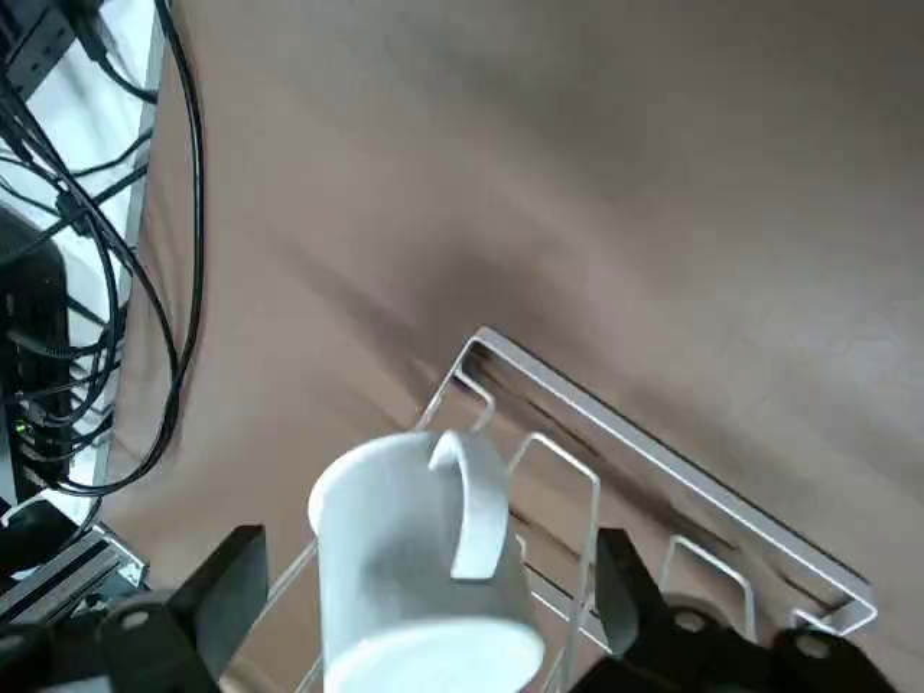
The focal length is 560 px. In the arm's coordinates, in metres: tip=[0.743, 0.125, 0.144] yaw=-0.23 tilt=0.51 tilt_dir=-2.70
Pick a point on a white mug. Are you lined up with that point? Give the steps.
White mug: pixel (426, 572)
Where the gripper would land: (434, 535)
Gap right in the image: about 0.002 m
Gap up in the image: about -0.004 m
Image right, in the arm's axes = (cos(yaw), sin(yaw)) = (cos(-0.23), sin(-0.23)) = (0.974, -0.228)
Image up, in the arm's axes = (-sin(yaw), cos(yaw)) = (0.228, 0.974)
Move = gap right * image right + gap up * image up = 0.002 * (0.974, -0.228) + (-0.004) * (0.228, 0.974) = (0.001, -0.004) m
New position = tip + move = (0.743, 0.125) + (0.001, -0.004) = (0.744, 0.121) m
Distance to move = sqrt(0.001^2 + (-0.004)^2) = 0.004 m
Lined up (within 0.02 m)? 0.004 < 0.02, so yes
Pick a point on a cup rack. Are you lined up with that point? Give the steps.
Cup rack: pixel (680, 468)
Where the gripper would land: (434, 535)
Gap right in the image: about 0.060 m
Gap up in the image: about -0.053 m (measured in the arm's xy plane; from this camera angle, the point appears above the landing spot)
Image right, in the arm's axes = (cos(yaw), sin(yaw)) = (cos(-0.23), sin(-0.23)) = (0.974, -0.228)
Image up, in the arm's axes = (-sin(yaw), cos(yaw)) = (0.228, 0.974)
Move = gap right * image right + gap up * image up = 0.060 * (0.974, -0.228) + (-0.053) * (0.228, 0.974) = (0.046, -0.065) m
New position = tip + move = (0.743, 0.125) + (0.046, -0.065) = (0.789, 0.060) m
Distance to move = sqrt(0.046^2 + (-0.065)^2) = 0.080 m
Lined up (within 0.02 m)? 0.080 >= 0.02, so no
